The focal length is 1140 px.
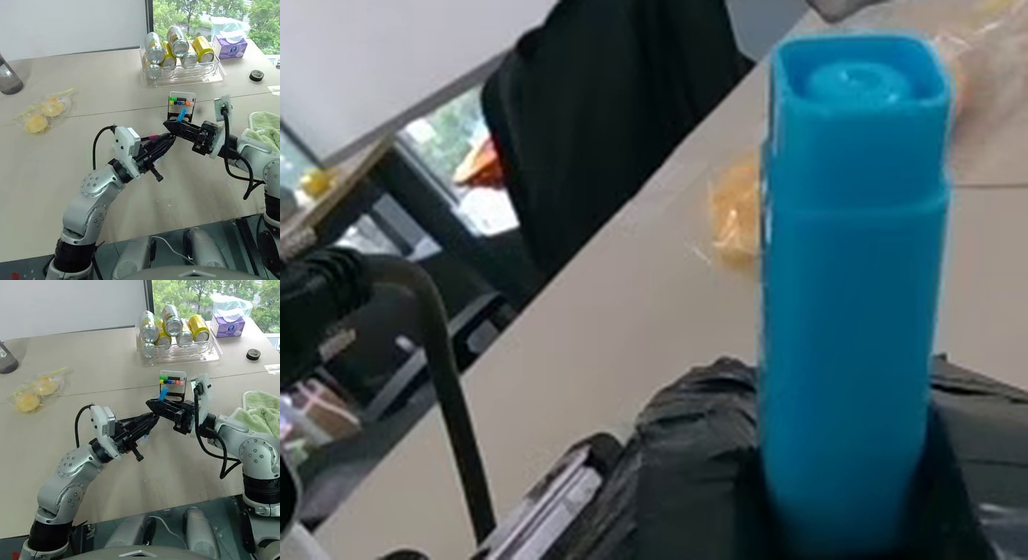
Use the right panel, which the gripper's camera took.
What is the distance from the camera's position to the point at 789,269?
0.068 meters

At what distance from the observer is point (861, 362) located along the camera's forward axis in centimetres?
6.9

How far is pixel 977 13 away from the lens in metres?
0.482

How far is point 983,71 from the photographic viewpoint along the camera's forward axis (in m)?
0.466

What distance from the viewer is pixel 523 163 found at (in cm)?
113.0

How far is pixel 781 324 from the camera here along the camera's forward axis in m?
0.069

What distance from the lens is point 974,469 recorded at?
0.227 feet

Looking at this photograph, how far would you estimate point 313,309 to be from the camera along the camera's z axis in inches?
6.93
